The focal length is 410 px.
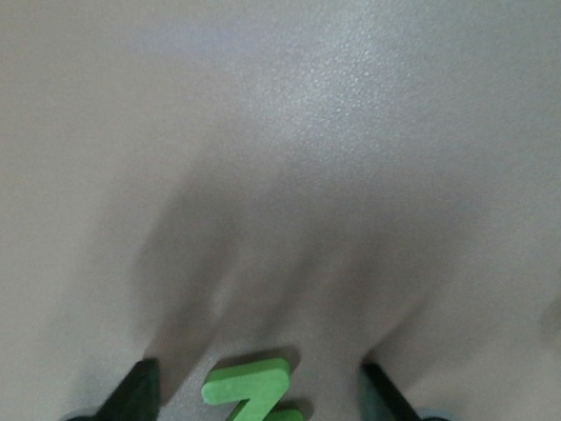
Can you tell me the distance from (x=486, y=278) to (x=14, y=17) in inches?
7.07

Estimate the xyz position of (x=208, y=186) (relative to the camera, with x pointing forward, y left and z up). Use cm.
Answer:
(13.8, 2.4, 0.8)

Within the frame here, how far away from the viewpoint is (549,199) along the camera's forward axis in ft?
0.428

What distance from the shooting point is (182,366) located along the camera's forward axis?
0.476 ft

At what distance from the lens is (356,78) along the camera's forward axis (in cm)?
13.2

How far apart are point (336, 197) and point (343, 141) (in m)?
0.018

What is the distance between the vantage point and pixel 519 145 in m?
0.130

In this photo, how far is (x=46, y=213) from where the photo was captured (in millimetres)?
143

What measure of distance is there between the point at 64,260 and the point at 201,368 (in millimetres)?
62

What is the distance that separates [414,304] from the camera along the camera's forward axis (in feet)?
0.449

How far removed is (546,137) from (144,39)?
0.134m

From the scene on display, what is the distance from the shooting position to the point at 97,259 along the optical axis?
0.143m

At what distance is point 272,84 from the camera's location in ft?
0.439

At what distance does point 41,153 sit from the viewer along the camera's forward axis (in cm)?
14.1

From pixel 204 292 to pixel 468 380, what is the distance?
0.097 metres

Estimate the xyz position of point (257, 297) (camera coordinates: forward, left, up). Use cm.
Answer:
(14.1, 0.8, -3.0)

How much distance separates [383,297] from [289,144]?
0.060 meters

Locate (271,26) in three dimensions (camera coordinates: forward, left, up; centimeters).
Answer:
(13.2, 0.3, 5.9)
